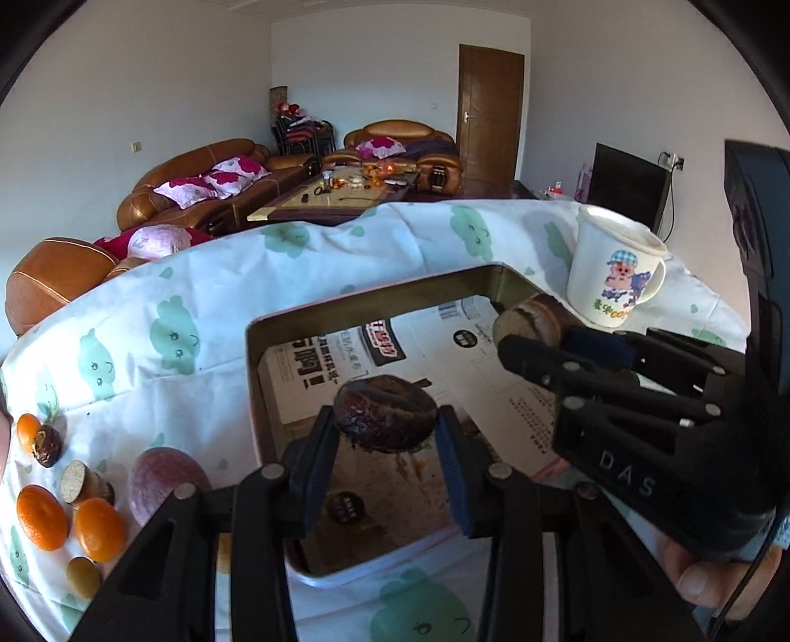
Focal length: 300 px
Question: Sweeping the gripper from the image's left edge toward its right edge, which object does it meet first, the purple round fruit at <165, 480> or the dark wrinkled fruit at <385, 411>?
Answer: the purple round fruit

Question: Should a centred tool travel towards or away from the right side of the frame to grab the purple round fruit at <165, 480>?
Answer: away from

